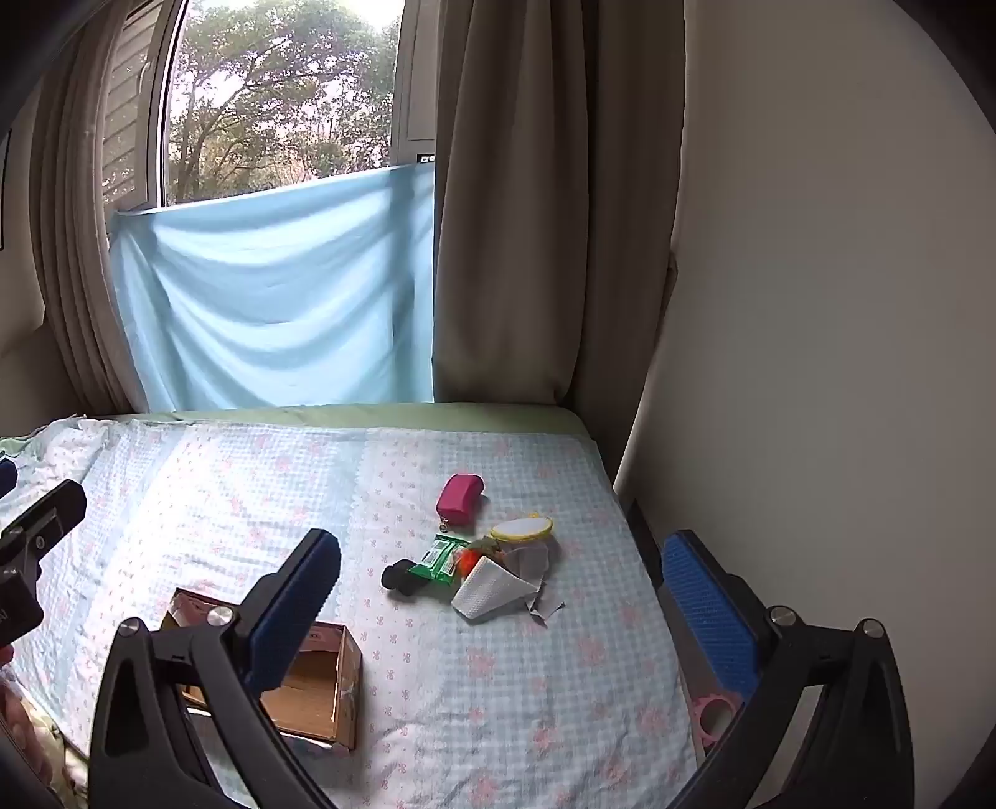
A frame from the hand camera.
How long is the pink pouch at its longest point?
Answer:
0.106 m
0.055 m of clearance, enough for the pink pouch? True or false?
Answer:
false
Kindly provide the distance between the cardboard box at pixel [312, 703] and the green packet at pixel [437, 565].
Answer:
0.313 m
